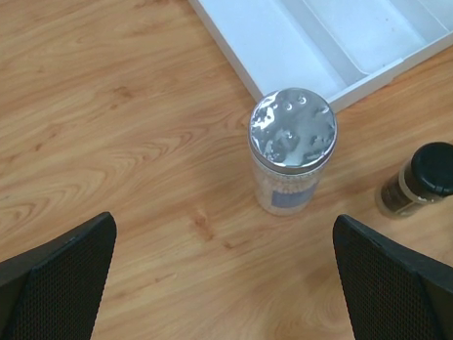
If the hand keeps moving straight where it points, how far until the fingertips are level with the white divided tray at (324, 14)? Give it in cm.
about 34 cm
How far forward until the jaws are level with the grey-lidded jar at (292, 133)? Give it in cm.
about 10 cm
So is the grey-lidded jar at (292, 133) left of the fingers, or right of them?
right
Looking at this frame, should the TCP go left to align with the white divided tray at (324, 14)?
no
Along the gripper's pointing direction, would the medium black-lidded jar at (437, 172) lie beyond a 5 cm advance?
yes
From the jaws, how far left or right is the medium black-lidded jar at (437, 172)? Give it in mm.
152 mm to the right
